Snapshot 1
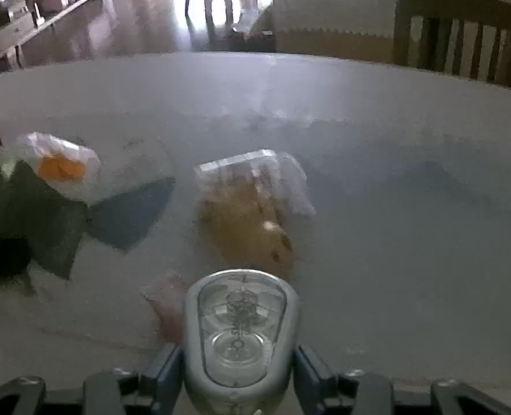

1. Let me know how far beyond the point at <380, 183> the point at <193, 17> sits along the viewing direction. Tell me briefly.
About 276.3 centimetres further away.
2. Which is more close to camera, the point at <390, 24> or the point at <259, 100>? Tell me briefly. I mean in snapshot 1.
That would be the point at <259, 100>.
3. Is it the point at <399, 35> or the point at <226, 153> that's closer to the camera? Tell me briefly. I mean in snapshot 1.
Should be the point at <226, 153>.
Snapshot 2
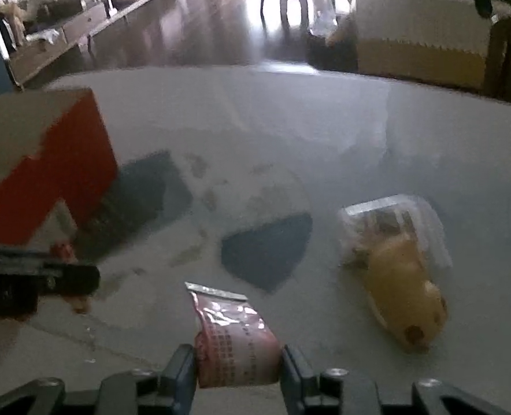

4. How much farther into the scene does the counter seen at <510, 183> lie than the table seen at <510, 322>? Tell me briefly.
My estimate is 11.6 centimetres.
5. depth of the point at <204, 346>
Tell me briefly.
Around 12.1 centimetres.
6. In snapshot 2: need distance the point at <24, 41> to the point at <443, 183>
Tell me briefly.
My estimate is 271.9 centimetres.
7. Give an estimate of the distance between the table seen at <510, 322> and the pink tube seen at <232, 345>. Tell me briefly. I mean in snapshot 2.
Straight line: 25.9 centimetres.
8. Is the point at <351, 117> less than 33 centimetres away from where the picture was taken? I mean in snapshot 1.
nope
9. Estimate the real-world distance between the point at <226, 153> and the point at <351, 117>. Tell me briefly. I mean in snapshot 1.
About 14.7 centimetres apart.
